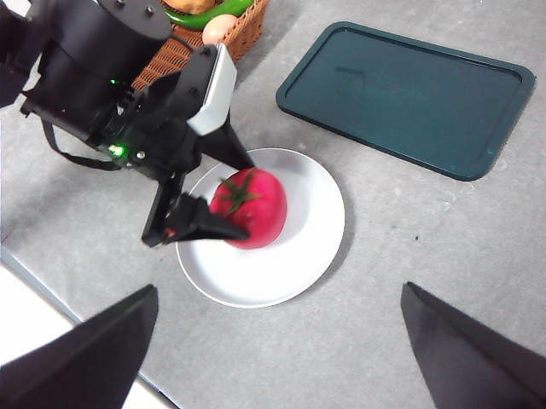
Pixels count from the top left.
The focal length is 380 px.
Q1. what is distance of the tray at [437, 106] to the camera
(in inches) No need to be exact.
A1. 17 in

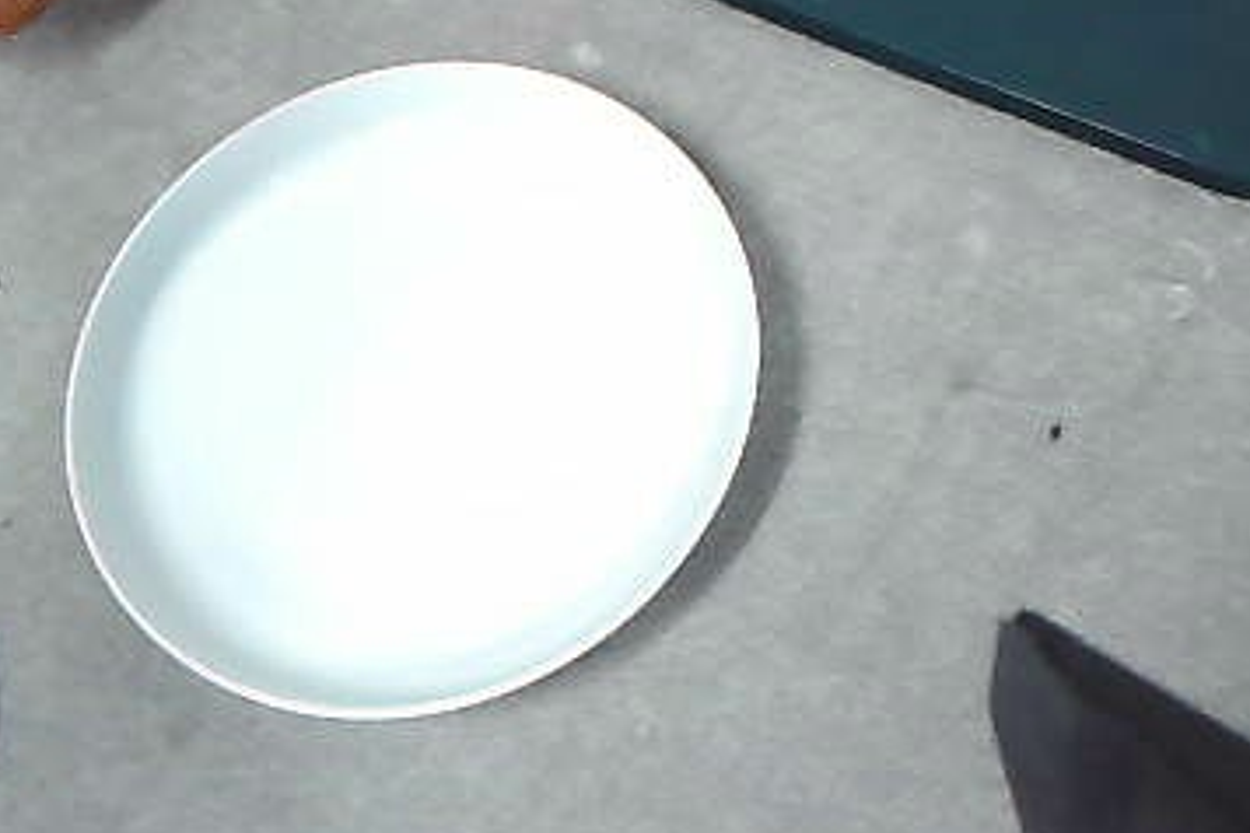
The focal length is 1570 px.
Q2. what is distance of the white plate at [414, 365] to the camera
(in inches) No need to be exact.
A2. 17 in

